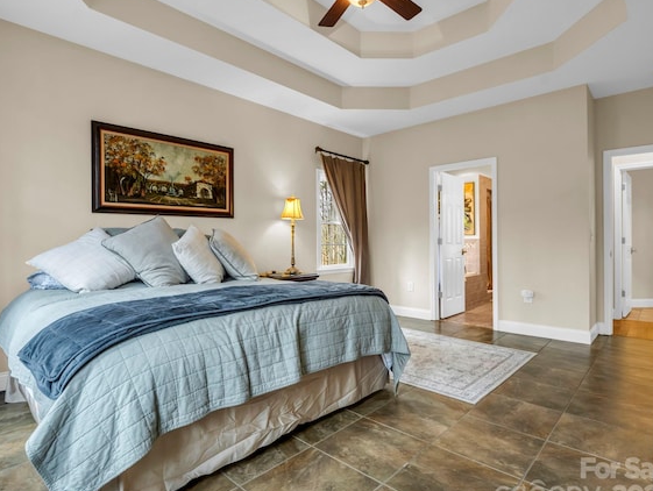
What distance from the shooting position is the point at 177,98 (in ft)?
11.9

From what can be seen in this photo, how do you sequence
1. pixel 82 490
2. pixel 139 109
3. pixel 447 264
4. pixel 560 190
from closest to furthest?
pixel 82 490 → pixel 139 109 → pixel 560 190 → pixel 447 264

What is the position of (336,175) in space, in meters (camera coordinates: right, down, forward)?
(0.15, -0.97, 5.14)

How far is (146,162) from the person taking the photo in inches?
133

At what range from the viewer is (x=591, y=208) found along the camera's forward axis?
4041 mm

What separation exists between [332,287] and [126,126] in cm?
235

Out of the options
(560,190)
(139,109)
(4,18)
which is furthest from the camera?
(560,190)

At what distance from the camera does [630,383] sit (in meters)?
2.80

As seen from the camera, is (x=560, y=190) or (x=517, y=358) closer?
(x=517, y=358)

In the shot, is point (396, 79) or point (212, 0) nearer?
point (212, 0)

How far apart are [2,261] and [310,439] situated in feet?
8.27

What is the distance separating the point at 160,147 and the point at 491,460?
11.4 feet

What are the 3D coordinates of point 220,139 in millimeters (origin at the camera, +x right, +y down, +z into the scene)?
(-1118, -1125, 3965)

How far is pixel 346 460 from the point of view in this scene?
1.86 metres

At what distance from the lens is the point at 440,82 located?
4321 mm

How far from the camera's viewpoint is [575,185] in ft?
13.0

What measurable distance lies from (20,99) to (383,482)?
348 centimetres

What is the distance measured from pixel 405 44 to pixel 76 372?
391 cm

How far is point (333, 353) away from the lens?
2.16 metres

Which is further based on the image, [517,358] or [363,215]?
[363,215]

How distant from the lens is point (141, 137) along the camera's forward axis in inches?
131

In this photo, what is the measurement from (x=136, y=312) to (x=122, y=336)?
0.27 m

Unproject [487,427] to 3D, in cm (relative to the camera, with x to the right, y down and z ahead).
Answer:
(94, 106, 218)
